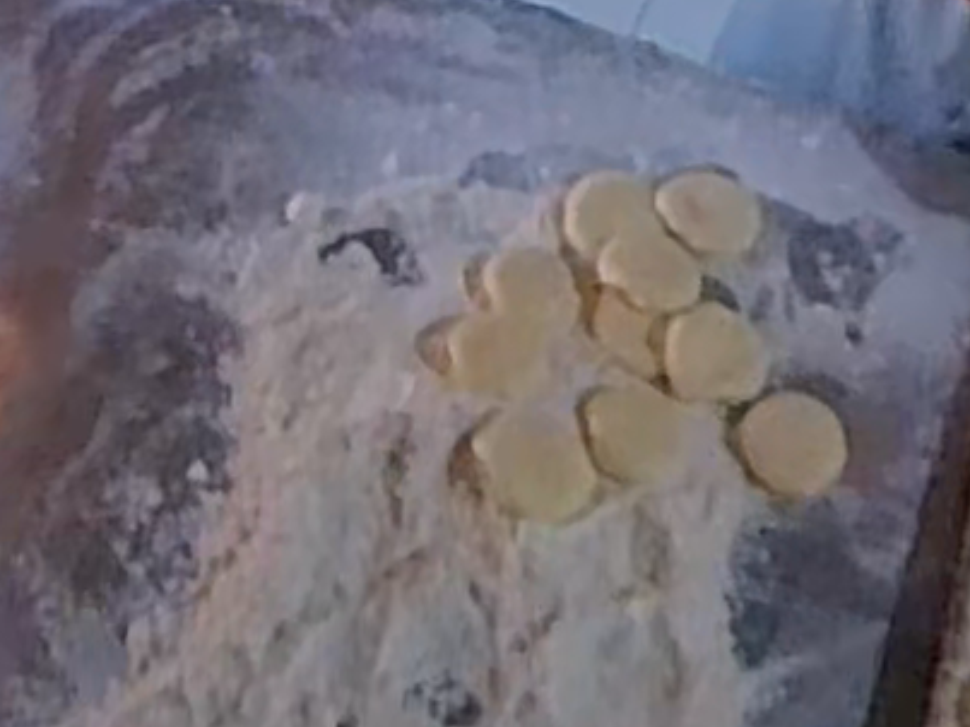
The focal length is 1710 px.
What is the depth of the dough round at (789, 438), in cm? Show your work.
Endpoints: (733, 444), (847, 444)
True span ≈ 5.4 cm
Span in the image = 847 − 733 = 114 px
Depth = focal length × true span / span in the image = 1710 × 5.4 / 114 = 81.0 cm
